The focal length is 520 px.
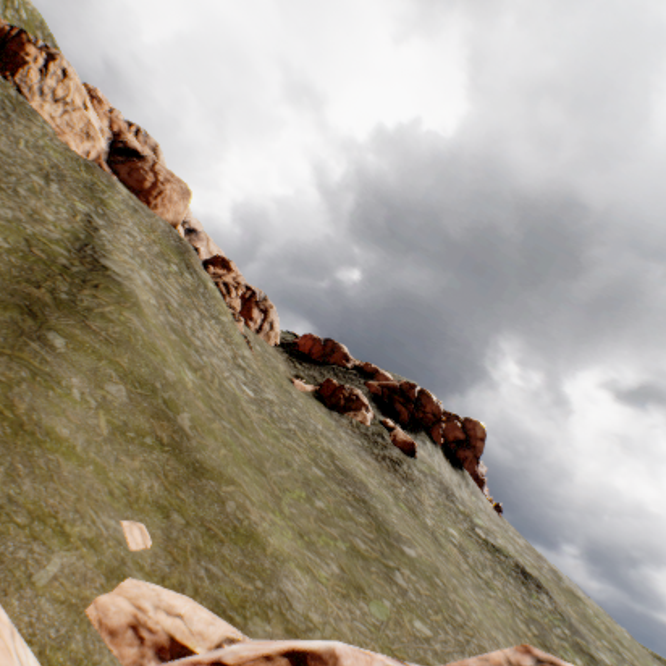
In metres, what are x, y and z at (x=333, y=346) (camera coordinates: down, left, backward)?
(1.80, -0.36, -67.13)

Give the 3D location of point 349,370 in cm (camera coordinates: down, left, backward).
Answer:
(482, -239, -6536)

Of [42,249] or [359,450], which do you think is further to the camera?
[359,450]

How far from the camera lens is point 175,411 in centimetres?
2224

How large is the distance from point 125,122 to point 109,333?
64129mm

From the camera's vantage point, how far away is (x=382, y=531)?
2937cm

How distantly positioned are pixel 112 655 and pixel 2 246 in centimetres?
1908

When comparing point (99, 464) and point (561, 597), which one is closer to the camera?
point (99, 464)

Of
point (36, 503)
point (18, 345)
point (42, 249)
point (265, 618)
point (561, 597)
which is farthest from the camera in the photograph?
point (561, 597)

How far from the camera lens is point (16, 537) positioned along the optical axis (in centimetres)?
1119

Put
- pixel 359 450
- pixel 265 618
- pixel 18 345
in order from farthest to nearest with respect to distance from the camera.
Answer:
pixel 359 450
pixel 18 345
pixel 265 618

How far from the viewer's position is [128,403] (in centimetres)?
1998

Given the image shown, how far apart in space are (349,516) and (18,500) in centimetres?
1922

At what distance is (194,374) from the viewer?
28600mm

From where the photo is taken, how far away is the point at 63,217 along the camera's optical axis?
3209 cm

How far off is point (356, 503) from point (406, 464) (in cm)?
1752

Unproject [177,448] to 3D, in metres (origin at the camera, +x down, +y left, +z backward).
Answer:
(4.35, 5.77, -19.98)

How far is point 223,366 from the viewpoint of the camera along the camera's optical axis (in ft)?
117

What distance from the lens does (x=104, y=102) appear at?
247 feet

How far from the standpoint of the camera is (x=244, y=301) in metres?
59.8

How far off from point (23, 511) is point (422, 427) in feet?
170

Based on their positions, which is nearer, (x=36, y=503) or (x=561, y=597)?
(x=36, y=503)

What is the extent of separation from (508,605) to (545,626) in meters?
4.08
